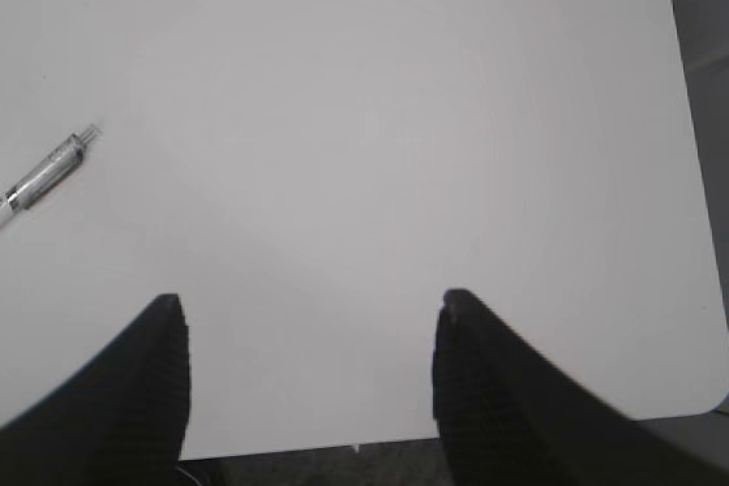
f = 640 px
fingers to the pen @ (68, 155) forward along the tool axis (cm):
24.6
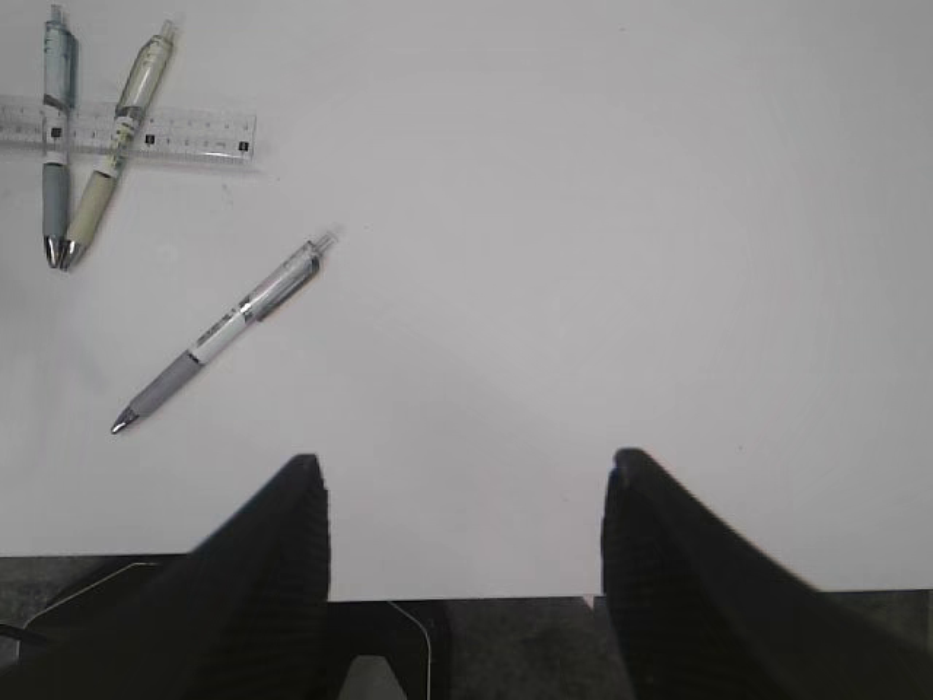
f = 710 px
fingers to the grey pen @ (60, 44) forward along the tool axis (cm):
32.6
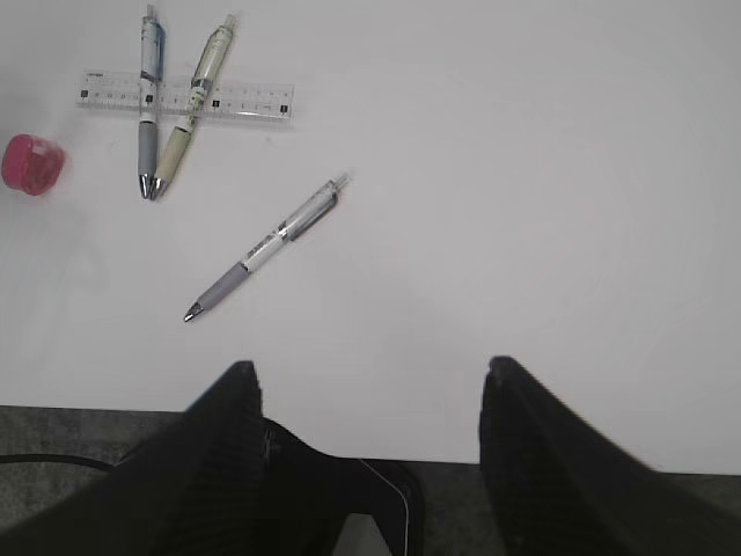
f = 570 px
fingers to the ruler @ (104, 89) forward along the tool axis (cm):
33.6
